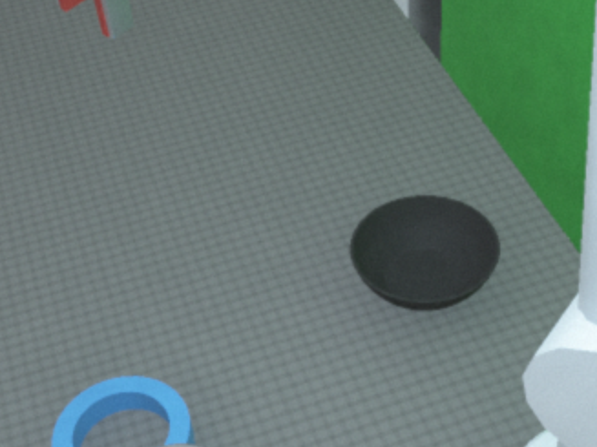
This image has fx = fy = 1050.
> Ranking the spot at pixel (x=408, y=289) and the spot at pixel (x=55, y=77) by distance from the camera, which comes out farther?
The spot at pixel (x=55, y=77)
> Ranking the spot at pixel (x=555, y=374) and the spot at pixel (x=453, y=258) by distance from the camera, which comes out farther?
The spot at pixel (x=453, y=258)
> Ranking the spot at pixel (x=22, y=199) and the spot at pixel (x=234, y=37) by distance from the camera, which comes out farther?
The spot at pixel (x=234, y=37)
